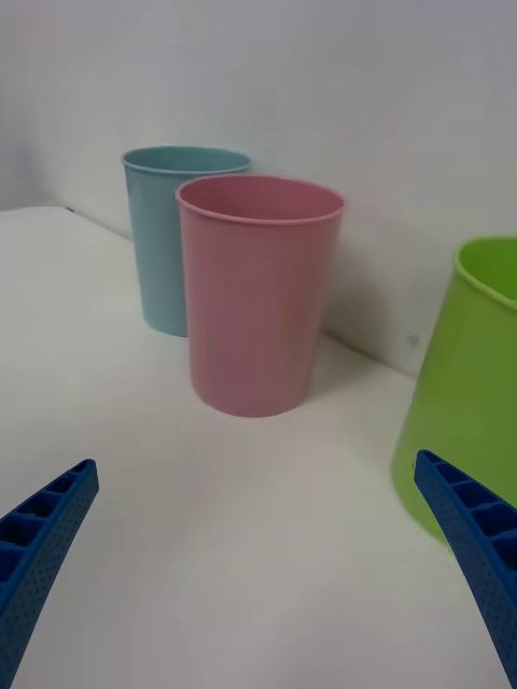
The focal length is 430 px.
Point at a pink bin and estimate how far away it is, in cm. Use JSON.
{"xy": [259, 301], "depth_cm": 38.6}
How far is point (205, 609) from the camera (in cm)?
30.2
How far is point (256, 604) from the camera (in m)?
0.307
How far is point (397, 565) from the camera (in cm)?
33.7
